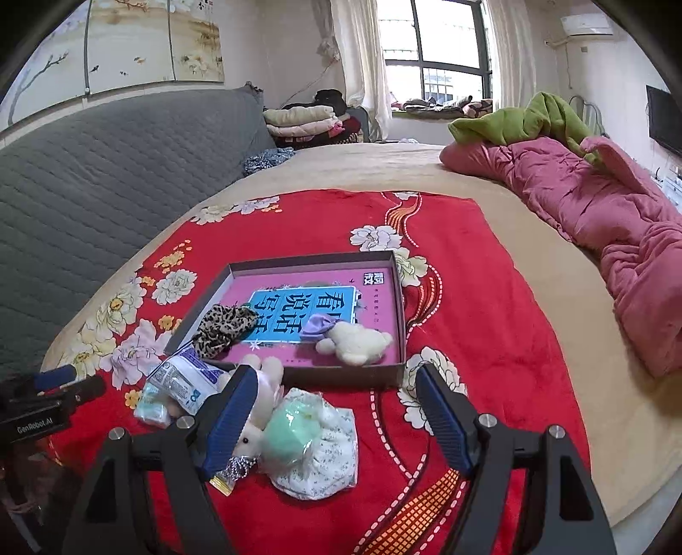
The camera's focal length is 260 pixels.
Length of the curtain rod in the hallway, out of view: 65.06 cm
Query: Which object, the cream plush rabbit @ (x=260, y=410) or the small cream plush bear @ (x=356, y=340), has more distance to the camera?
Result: small cream plush bear
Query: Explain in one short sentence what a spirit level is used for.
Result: A spirit level is used to check whether a surface is perfectly horizontal or vertical.
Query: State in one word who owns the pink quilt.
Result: Unknown
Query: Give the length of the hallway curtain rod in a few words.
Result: 65.06 cm
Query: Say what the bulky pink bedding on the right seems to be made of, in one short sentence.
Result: It seems to be made of padded fabric.
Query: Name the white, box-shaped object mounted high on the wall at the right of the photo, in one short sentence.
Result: It is an air conditioner unit.
